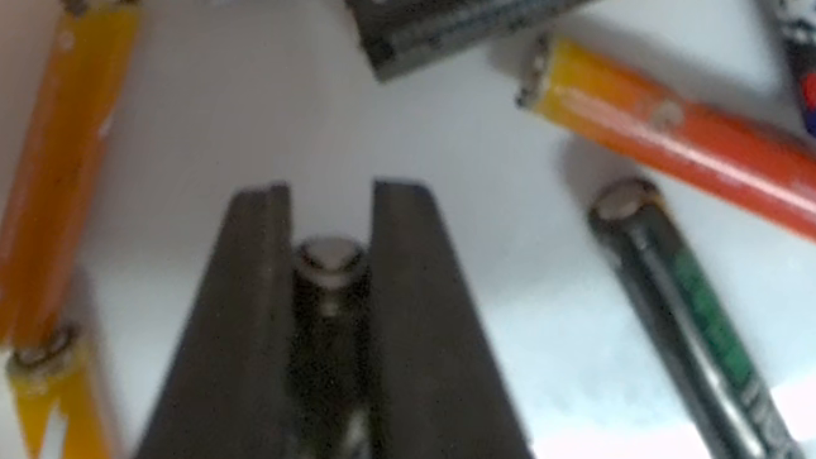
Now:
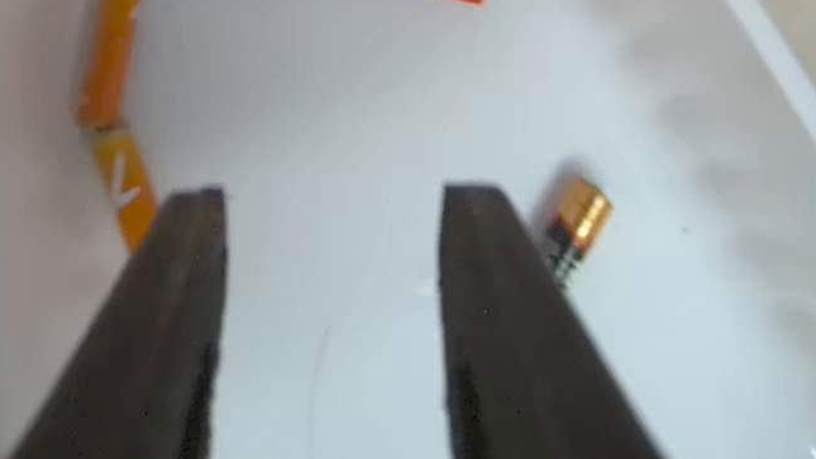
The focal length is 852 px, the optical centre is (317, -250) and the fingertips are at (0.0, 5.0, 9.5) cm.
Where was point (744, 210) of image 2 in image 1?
out of view
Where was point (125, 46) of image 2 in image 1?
[85, 189]
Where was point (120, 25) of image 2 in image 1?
[75, 153]
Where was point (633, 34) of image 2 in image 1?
out of view
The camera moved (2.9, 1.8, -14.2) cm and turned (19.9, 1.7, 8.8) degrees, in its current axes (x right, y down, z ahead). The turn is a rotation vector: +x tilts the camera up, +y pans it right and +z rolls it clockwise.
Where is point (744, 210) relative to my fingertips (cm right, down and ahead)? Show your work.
In image 1: out of view, so can't triangulate
Depth ≈ 19.8 cm
Right of the camera ≈ 9.9 cm
Down from the camera ≈ 10.0 cm
Offset = (right, down, depth) - fingertips = (9.9, 10.0, 19.8) - (0.0, 5.0, 9.5) = (9.9, 5.0, 10.3) cm
If I closed now, would that point be between the fingertips? no
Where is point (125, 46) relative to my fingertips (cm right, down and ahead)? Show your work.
In image 1: (85, 189)
Lens distortion: small
With the camera's turn undone = (85, 189) rotated by (-19.9, -1.7, -8.8) degrees = (100, 724)
Disparity in y = 724 - 46 = 678 px
Pixels from centre = 724 - (-250) = 974 px
Depth = (focal length × move down - pixels from centre × move ahead) / disparity = (852 × 1.8 - 974 × (-14.2)) / 678 = (1533.6 - (-13830.8)) / 678 = 15364.4 / 678 = 22.7 cm
Right of the camera ≈ -5.1 cm
Down from the camera ≈ 7.4 cm
Offset = (right, down, depth) - fingertips = (-5.1, 7.4, 22.7) - (0.0, 5.0, 9.5) = (-5.1, 2.4, 13.2) cm
If I closed now, would that point be between the fingertips? no
